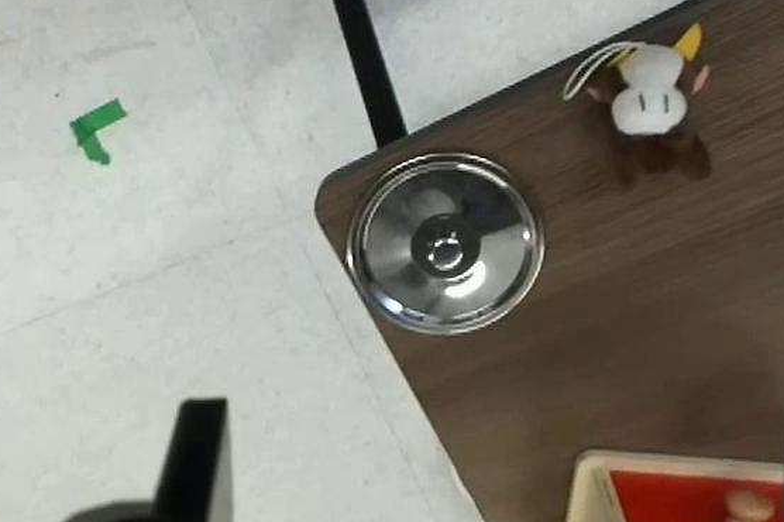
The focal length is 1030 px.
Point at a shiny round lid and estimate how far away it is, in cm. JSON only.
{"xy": [443, 239], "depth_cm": 52.7}
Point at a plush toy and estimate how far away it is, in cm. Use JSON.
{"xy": [638, 76], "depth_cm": 45.3}
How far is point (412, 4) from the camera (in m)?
1.170
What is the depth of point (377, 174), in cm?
52.5
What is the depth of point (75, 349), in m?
1.445
